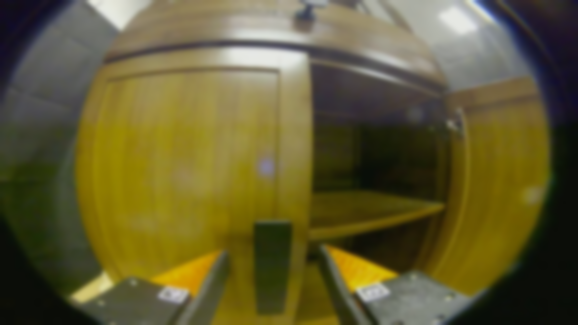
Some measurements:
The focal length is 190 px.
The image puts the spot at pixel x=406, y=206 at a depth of 285 millimetres.
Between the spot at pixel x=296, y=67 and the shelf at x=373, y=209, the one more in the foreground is the spot at pixel x=296, y=67.
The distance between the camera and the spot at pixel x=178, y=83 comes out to 143 millimetres.
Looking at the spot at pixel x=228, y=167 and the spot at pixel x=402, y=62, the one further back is the spot at pixel x=402, y=62.
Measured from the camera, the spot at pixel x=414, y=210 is 246 millimetres away.
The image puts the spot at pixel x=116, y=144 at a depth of 127 millimetres.
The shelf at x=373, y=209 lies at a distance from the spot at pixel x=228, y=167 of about 253 millimetres.
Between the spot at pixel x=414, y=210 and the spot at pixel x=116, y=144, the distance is 410 millimetres.
